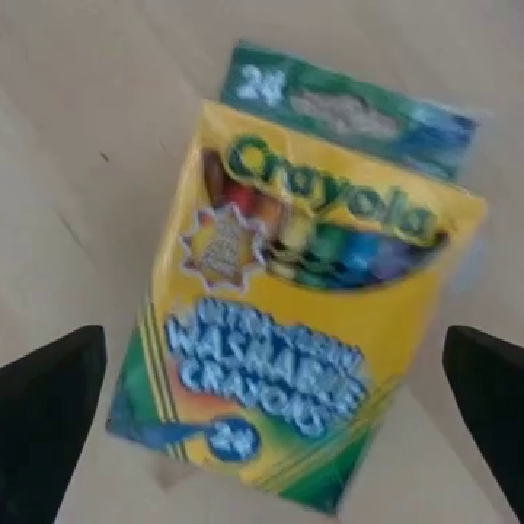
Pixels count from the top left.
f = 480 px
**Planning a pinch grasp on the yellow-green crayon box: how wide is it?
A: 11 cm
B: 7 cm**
B

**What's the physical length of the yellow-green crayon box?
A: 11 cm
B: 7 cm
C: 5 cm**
A

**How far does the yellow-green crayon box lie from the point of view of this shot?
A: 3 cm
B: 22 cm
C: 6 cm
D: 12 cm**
D

